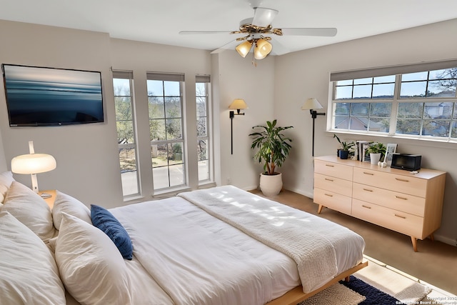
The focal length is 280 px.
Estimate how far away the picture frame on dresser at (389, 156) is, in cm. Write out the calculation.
Edges: (392, 143), (387, 165)
True size ≈ 27.9 cm
Size in the image = √((392 - 387)² + (165 - 143)²) = 23 px
Depth = focal length · true size / size in the image = 280 · 27.9 / 23 = 339.7 cm
